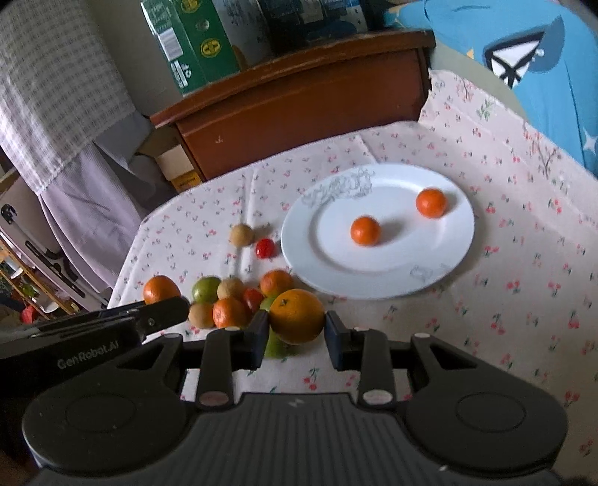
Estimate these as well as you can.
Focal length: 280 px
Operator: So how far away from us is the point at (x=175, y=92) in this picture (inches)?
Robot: about 27.8 inches
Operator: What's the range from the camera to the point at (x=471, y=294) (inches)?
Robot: about 7.6 inches
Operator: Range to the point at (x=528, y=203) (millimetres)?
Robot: about 223 millimetres
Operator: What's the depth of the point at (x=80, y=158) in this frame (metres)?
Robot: about 0.470 metres
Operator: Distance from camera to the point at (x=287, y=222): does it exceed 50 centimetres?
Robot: no
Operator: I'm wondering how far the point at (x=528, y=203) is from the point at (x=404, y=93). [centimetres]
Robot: about 27.8 centimetres
